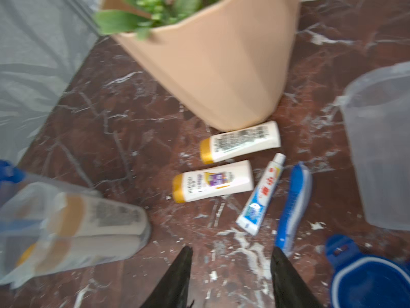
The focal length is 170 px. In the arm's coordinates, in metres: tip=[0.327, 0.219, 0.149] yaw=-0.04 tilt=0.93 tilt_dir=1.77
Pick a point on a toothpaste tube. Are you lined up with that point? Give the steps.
Toothpaste tube: at (260, 194)
Where the gripper would land, going straight down: (264, 245)
Error right in the image ≈ 0.002 m
Error up in the image ≈ 0.057 m
Image right, in the arm's axes = (cos(yaw), sin(yaw)) = (cos(-0.04), sin(-0.04)) = (0.999, -0.040)
Image up, in the arm's axes = (-sin(yaw), cos(yaw)) = (0.040, 0.999)
Move = error right × image right + error up × image up = 0.002 × (0.999, -0.040) + 0.057 × (0.040, 0.999) = (0.004, 0.057) m
Goal = tip + move = (0.327, 0.219) + (0.004, 0.057) = (0.331, 0.276) m
Length of the move = √(0.004² + 0.057²) = 0.057 m
Lined up (within 0.02 m)? 0.057 ≥ 0.02, so no
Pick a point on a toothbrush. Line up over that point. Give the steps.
Toothbrush: at (295, 202)
Where the gripper would land, going straight down: (264, 245)
Error right in the image ≈ 0.043 m
Error up in the image ≈ 0.046 m
Image right, in the arm's axes = (cos(yaw), sin(yaw)) = (cos(-0.04), sin(-0.04)) = (0.999, -0.040)
Image up, in the arm's axes = (-sin(yaw), cos(yaw)) = (0.040, 0.999)
Move = error right × image right + error up × image up = 0.043 × (0.999, -0.040) + 0.046 × (0.040, 0.999) = (0.045, 0.044) m
Goal = tip + move = (0.327, 0.219) + (0.045, 0.044) = (0.372, 0.263) m
Length of the move = √(0.045² + 0.044²) = 0.063 m
Lined up before moving (within 0.02 m)? 0.063 ≥ 0.02, so no
